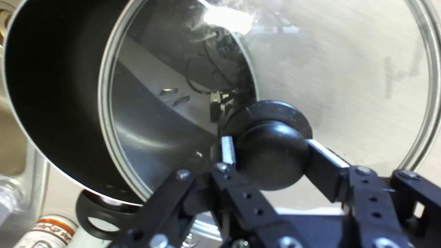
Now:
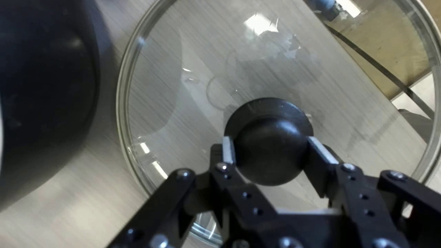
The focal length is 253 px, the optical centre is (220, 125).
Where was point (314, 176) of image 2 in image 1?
on the gripper
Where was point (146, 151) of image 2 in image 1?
hidden
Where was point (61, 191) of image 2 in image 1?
hidden
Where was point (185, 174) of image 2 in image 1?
on the gripper
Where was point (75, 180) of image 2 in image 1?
hidden
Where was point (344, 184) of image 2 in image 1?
on the gripper
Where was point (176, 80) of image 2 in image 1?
[295, 48]
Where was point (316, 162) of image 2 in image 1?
on the gripper
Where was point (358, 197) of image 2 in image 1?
on the gripper
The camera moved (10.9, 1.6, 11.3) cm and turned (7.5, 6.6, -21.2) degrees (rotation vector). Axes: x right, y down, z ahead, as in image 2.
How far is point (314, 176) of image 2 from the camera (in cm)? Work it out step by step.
Same point in image 1: it moves with the camera, so can't triangulate
Depth ≈ 15.2 cm
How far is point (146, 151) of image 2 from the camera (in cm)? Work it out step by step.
Same point in image 1: hidden, so can't triangulate
Depth ≈ 22.7 cm
